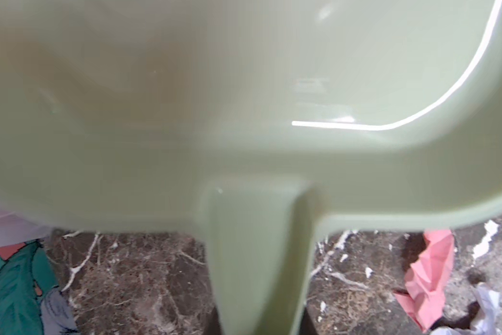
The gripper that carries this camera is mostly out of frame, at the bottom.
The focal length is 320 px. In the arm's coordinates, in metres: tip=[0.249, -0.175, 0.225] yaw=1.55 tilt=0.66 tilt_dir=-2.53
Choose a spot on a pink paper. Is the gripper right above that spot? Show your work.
Pink paper: at (430, 270)
Where the gripper would land: (357, 208)
Error right in the image ~ 0.057 m
Error up in the image ~ -0.040 m
Image right, in the arm's axes = (cos(yaw), sin(yaw)) = (cos(1.55), sin(1.55)) = (0.021, 1.000)
Image up, in the arm's axes = (-sin(yaw), cos(yaw)) = (-1.000, 0.021)
Move = error right * image right + error up * image up = 0.057 * (0.021, 1.000) + (-0.040) * (-1.000, 0.021) = (0.041, 0.056) m
New position = tip + move = (0.249, -0.175) + (0.041, 0.056) = (0.290, -0.119) m
Length of the move = sqrt(0.041**2 + 0.056**2) = 0.069 m
Lined up (within 0.02 m)? 0.069 >= 0.02, so no
